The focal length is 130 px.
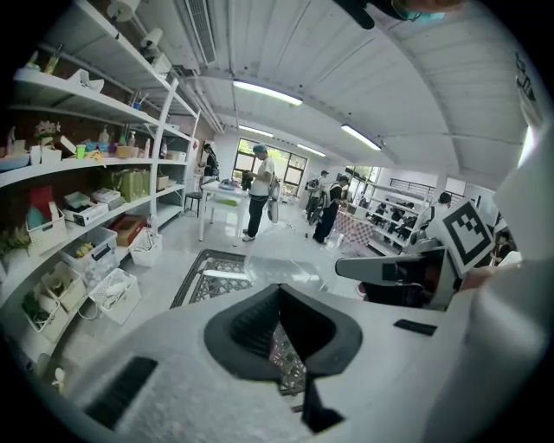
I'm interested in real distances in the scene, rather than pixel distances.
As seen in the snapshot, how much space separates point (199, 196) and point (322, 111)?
118.66 inches

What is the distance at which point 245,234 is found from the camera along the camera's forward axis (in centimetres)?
230.1

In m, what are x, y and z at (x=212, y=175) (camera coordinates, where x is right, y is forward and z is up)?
(-1.810, 3.321, 1.271)

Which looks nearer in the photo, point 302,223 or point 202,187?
point 202,187

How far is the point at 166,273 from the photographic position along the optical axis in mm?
1027

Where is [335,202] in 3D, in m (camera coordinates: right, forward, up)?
(1.213, 2.606, 0.376)

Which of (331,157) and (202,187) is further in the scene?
(331,157)

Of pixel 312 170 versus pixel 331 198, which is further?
pixel 312 170

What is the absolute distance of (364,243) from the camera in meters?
2.527

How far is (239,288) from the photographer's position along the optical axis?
0.469 metres

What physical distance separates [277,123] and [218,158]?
279.3 centimetres

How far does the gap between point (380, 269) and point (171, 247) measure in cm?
196.6

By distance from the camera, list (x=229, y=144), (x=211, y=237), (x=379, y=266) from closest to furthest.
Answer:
1. (x=379, y=266)
2. (x=211, y=237)
3. (x=229, y=144)

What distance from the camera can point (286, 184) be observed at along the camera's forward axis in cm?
514.2

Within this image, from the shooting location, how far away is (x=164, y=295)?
830 millimetres

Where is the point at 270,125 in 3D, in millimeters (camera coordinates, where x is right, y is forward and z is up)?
(-228, 3670, 3057)

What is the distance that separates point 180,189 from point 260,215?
1.636 metres

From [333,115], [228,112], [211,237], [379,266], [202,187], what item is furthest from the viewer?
[228,112]

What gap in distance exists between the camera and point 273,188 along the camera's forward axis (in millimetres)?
1933

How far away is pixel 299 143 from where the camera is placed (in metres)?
4.640

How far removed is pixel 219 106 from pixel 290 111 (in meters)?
2.280

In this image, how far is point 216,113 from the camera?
3.209 m

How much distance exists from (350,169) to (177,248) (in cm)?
637.5
